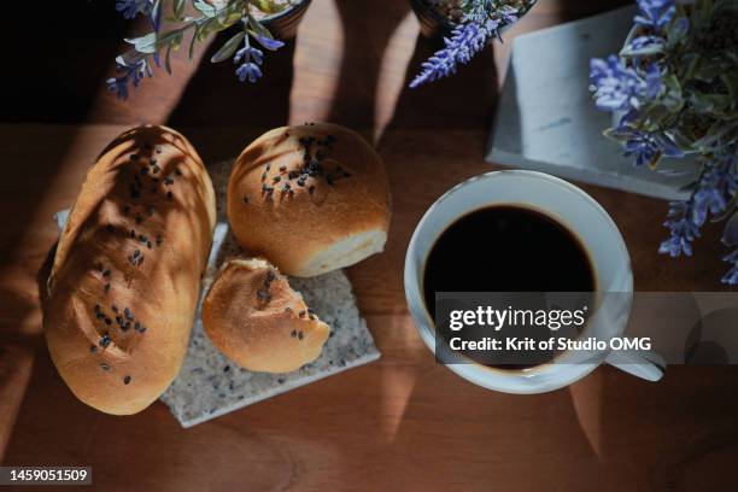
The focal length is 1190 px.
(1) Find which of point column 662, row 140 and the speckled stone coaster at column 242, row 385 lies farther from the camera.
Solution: speckled stone coaster at column 242, row 385
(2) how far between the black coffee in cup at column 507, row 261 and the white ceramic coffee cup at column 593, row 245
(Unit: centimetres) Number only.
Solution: 3.7
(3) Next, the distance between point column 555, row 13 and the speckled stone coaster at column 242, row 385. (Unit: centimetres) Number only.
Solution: 23.2
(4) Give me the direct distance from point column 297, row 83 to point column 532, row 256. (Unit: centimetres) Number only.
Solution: 14.3
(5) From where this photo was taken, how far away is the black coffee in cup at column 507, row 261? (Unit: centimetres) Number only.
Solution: 51.0
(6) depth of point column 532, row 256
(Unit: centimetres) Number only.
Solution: 51.3
